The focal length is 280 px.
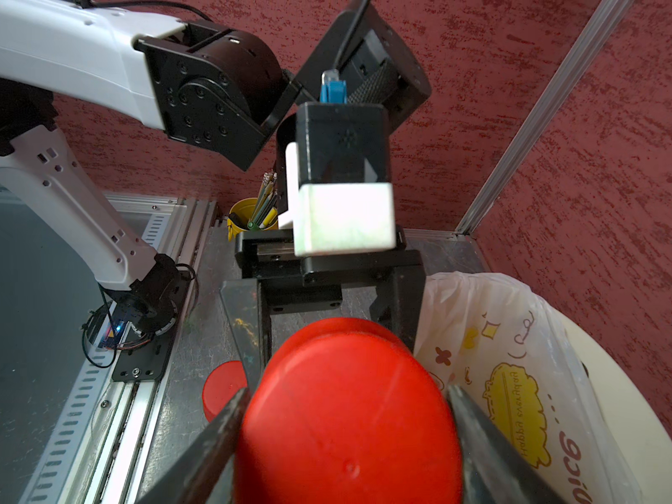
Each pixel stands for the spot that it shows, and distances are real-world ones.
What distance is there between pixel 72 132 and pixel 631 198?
3.435ft

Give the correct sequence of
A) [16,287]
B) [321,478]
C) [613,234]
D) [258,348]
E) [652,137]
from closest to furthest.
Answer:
[321,478]
[258,348]
[652,137]
[613,234]
[16,287]

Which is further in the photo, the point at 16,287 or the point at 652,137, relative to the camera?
the point at 16,287

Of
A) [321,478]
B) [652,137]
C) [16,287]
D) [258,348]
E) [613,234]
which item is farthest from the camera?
[16,287]

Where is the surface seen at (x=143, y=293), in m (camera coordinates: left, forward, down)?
(0.271, 0.409, 0.054)

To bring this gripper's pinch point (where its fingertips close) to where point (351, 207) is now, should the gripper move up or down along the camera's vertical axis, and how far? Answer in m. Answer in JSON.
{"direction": "up", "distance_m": 0.061}

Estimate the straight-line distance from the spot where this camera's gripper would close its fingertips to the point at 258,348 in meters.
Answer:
0.064

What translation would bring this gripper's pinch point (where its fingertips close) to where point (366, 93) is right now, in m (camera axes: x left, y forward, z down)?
(-0.015, 0.073, -0.138)

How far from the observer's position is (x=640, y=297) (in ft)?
1.443

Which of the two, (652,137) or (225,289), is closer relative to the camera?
(225,289)

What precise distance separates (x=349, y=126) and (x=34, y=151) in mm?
355

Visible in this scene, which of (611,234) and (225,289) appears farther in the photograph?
(611,234)

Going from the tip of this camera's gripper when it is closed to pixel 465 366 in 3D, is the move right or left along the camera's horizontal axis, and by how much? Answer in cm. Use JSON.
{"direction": "right", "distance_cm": 15.3}

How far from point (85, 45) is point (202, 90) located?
8.4 centimetres

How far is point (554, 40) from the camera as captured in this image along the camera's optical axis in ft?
1.708

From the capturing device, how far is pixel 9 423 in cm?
40.7

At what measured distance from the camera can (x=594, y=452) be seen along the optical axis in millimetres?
261

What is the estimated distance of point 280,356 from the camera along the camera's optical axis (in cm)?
9.5

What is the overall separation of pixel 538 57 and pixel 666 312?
1.552ft

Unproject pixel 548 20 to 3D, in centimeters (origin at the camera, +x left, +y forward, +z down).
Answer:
(-39.0, 49.7, -39.5)

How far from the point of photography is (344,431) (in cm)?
7.5

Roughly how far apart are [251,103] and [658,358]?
64.1 centimetres

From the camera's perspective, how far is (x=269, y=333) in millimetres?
160

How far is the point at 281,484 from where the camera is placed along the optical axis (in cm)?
7.2

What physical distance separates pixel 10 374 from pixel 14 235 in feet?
0.942

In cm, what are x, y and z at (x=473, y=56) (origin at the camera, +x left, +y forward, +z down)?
(-26.6, 53.1, -35.1)

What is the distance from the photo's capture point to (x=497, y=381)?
13.40 inches
